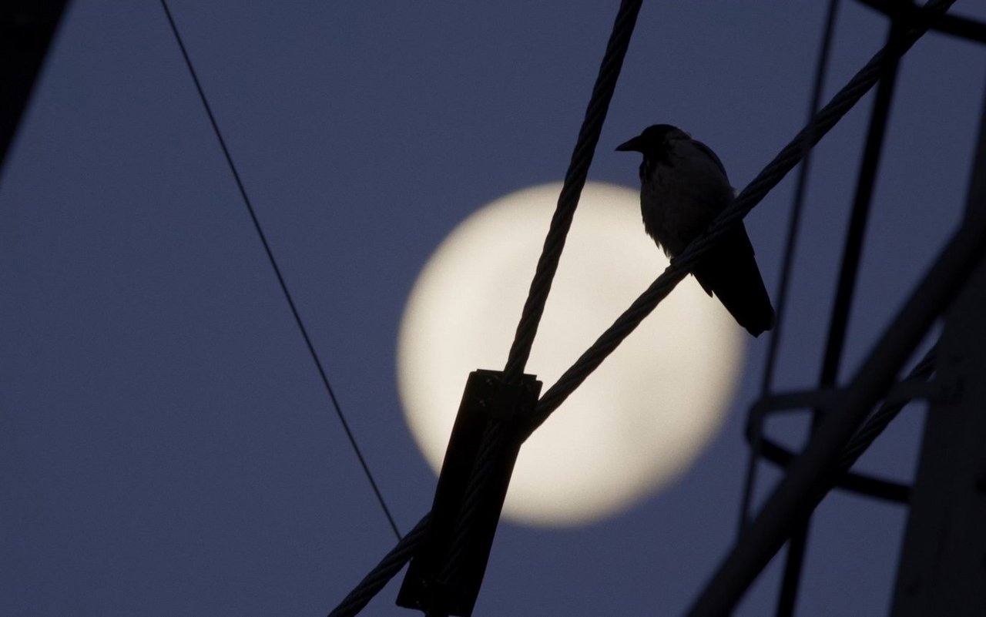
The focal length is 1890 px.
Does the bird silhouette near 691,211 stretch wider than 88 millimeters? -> yes
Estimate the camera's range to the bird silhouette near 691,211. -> roughly 3101 millimeters
